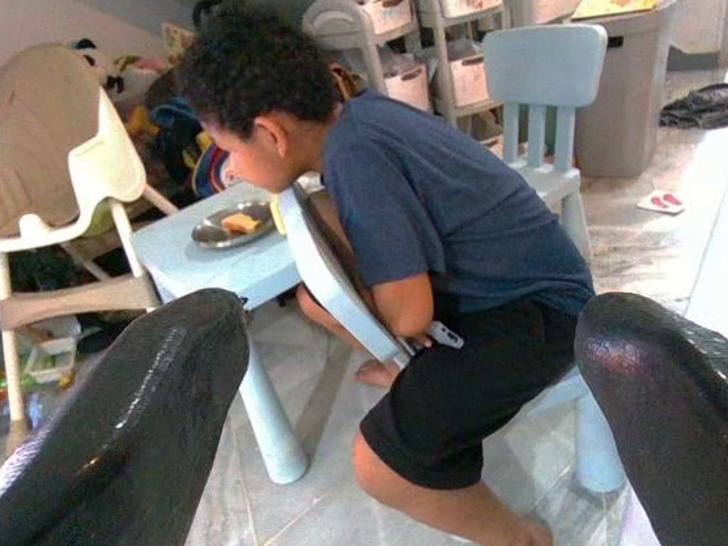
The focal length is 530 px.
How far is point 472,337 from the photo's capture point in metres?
0.707

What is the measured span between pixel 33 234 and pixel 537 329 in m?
1.131

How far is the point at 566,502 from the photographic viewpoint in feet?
2.996

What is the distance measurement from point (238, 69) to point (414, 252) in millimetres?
302

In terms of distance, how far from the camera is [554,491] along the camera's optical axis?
933 millimetres

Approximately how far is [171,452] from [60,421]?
0.046 ft

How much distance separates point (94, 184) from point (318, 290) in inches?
34.52

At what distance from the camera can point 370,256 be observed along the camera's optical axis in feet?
2.098

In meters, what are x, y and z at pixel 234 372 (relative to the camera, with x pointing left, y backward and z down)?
(0.023, -0.095, 0.018)

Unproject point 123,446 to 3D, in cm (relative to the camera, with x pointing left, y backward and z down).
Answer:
(2.7, -6.0, 1.9)

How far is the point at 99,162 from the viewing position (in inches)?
48.60

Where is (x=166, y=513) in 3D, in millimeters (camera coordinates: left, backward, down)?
(26, -70, 32)

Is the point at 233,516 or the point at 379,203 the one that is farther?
the point at 233,516

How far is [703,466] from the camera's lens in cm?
6.7

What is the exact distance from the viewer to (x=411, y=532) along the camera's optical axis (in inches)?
36.98

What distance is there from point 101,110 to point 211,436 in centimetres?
141.6

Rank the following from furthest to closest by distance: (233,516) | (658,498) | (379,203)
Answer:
1. (233,516)
2. (379,203)
3. (658,498)

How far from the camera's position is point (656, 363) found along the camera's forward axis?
0.252ft

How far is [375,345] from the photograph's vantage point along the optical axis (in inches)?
24.70

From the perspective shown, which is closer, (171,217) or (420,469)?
(420,469)

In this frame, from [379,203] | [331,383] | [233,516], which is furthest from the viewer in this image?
[331,383]

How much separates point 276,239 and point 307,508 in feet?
1.715

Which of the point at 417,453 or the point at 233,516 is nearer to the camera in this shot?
the point at 417,453
